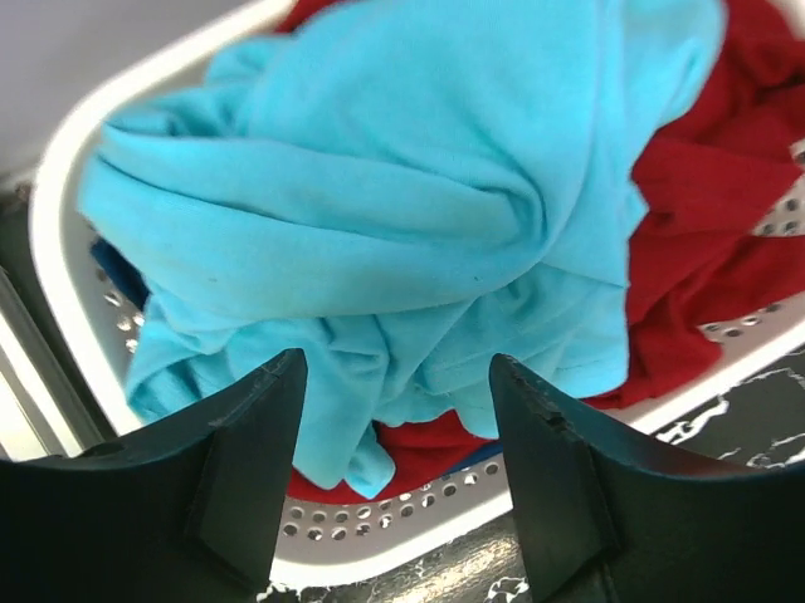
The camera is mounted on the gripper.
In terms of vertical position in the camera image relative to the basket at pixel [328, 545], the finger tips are further up.
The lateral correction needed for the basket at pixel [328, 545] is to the left.
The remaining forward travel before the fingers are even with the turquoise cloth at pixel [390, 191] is 4.2 cm.
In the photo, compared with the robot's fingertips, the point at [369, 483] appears lower.
